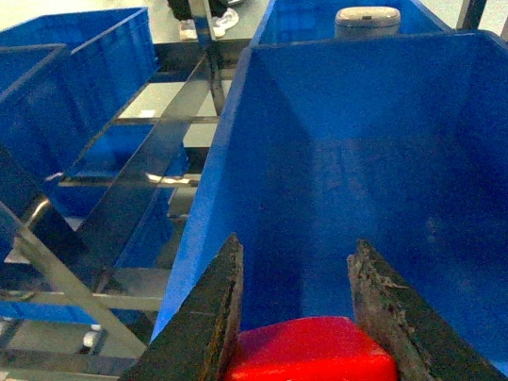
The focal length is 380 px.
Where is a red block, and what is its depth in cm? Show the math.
Position in the image: (322, 348)
Opposite edges: (236, 348), (382, 348)
Apparent size = 382 − 236 = 146 px
Physical size ≈ 3.1 cm
Distance = focal length × physical size ÷ apparent size = 380 × 3.1 ÷ 146 = 8.1 cm
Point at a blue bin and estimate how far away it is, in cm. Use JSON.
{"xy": [408, 144], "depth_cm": 61.8}
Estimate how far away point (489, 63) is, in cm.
51.6
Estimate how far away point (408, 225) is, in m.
0.483
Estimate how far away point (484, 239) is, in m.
0.452
